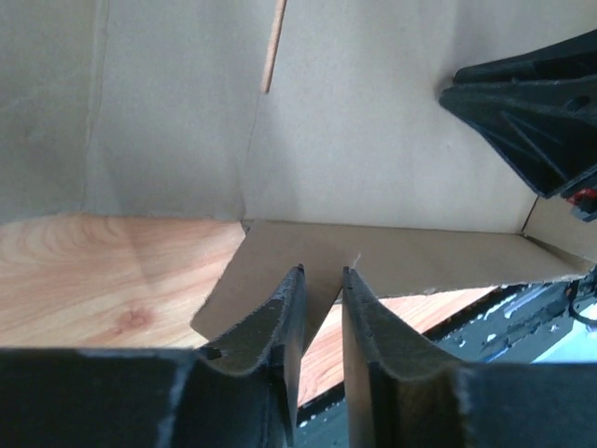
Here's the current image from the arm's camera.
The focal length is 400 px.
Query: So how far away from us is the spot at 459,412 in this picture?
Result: 3.1 cm
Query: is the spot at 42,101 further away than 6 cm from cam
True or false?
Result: true
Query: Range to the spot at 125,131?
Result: 16.0 cm
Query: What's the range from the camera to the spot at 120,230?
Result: 17.2 cm
